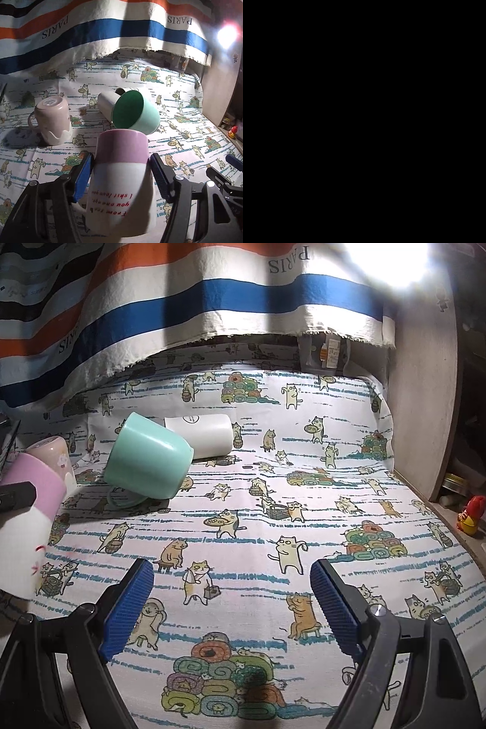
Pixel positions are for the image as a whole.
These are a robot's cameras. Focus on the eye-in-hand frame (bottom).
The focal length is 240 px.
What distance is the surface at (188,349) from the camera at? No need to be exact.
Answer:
52 cm
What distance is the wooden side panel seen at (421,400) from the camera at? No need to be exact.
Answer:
29 cm
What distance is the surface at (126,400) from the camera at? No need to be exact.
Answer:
43 cm
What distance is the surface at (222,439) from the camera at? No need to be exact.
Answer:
39 cm
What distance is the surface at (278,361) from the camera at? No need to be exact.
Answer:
51 cm
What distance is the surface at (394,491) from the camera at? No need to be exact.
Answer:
31 cm
